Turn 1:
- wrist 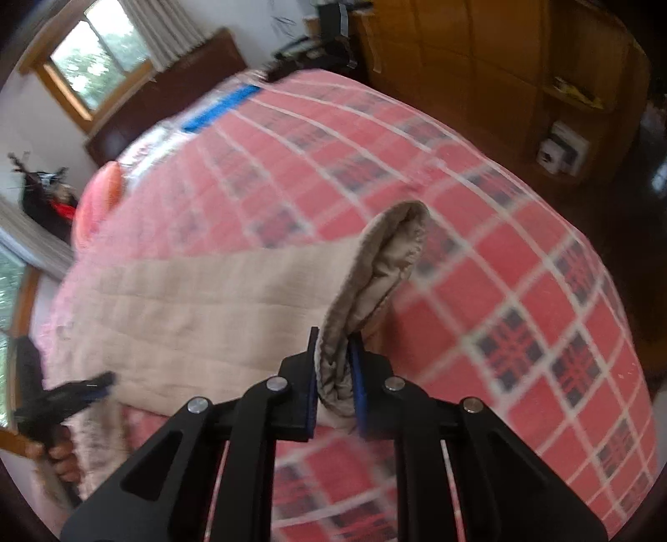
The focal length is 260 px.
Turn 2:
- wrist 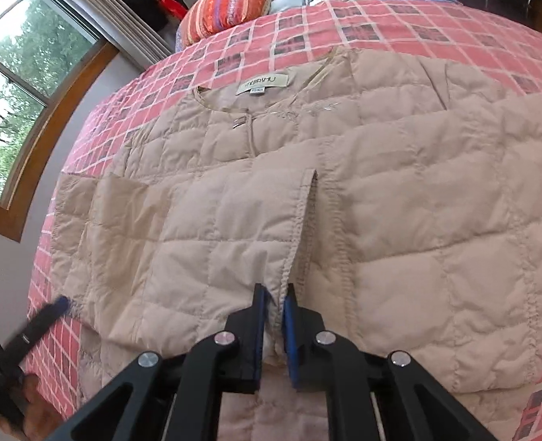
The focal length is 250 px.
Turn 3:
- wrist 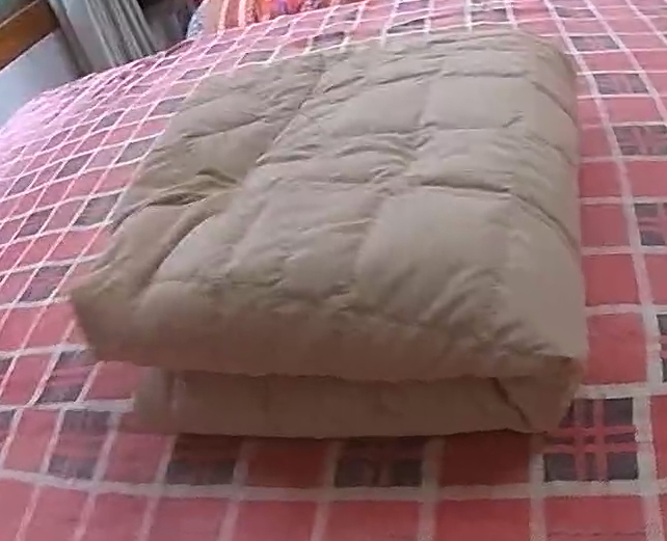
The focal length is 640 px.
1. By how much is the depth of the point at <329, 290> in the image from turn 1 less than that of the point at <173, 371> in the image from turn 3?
0.12m
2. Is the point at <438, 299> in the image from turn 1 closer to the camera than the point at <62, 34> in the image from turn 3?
yes
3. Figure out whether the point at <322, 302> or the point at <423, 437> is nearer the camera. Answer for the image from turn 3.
the point at <322, 302>
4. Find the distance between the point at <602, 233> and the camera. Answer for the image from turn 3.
0.34m
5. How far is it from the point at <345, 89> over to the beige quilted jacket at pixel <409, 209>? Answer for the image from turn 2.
0.12m
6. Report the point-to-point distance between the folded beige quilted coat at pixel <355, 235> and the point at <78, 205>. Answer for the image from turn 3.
0.44m
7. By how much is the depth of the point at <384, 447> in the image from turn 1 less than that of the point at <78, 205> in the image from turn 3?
0.46m
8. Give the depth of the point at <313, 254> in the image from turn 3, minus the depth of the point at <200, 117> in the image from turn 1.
-0.89m
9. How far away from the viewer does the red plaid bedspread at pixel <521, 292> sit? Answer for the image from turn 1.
0.14m
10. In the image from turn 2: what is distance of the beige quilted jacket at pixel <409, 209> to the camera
0.15m
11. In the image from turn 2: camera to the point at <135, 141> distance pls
0.30m
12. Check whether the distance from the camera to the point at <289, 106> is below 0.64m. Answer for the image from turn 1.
yes
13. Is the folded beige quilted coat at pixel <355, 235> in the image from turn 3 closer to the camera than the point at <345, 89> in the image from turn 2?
no
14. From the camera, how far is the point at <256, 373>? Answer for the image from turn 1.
0.16m
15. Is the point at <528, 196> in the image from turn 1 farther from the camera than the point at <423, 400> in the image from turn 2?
yes
